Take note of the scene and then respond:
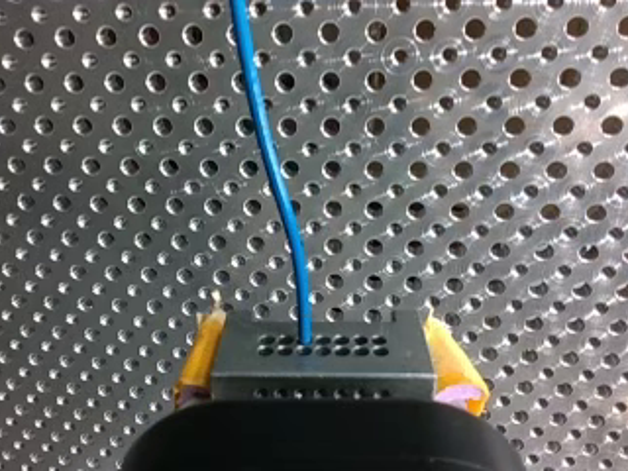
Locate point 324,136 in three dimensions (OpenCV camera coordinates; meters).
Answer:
(0.005, -0.046, 0.273)

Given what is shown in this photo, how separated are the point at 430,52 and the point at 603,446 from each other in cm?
23.4

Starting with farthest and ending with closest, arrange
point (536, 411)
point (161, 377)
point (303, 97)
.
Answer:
point (161, 377) > point (536, 411) > point (303, 97)

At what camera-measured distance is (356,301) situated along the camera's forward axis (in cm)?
31.0

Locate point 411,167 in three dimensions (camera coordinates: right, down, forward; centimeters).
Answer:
(4.5, -3.2, 27.7)

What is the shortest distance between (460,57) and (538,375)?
0.555 ft

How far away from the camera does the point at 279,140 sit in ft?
0.908

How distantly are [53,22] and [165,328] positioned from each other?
0.163 metres

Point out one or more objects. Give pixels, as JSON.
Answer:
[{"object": "rigid connector", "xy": [328, 377]}]

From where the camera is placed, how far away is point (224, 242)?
1.004 ft

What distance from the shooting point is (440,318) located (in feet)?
0.995

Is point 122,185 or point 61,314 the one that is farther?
point 61,314

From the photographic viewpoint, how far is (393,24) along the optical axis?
250 mm

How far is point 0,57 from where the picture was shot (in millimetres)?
279

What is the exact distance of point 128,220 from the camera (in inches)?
12.00

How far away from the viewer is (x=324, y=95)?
0.870 feet

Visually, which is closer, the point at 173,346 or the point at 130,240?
the point at 130,240

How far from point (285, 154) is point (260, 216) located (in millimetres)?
35
